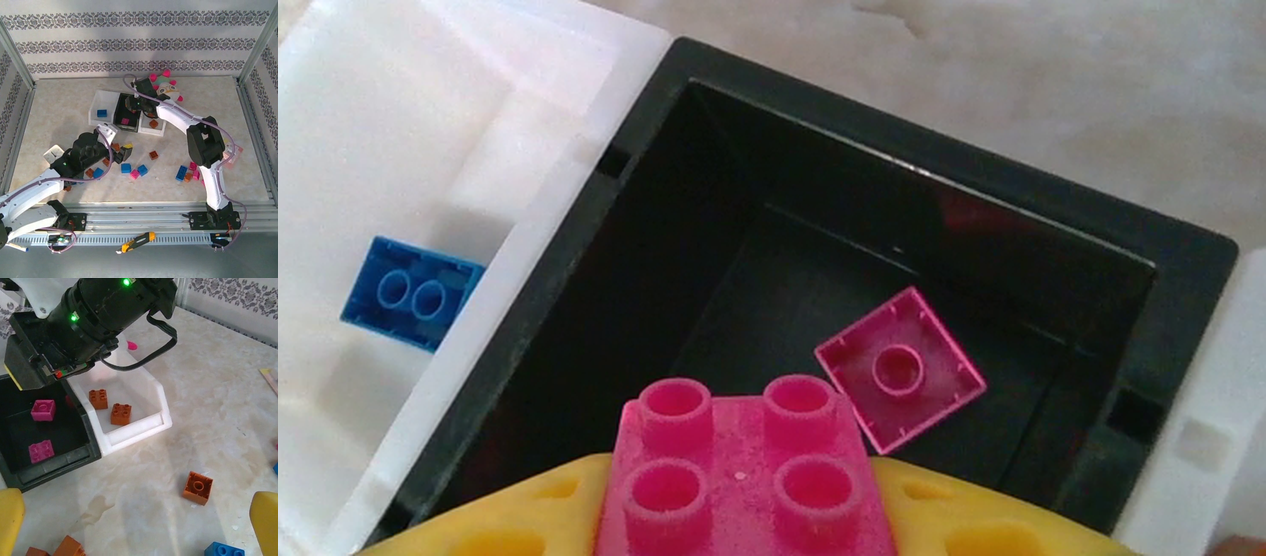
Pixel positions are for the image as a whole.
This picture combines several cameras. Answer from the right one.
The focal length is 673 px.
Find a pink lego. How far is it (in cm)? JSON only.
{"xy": [739, 534], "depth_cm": 7.4}
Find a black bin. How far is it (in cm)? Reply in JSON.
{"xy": [925, 164], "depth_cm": 13.1}
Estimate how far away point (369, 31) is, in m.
0.211
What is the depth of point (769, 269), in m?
0.213
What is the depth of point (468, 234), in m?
0.254
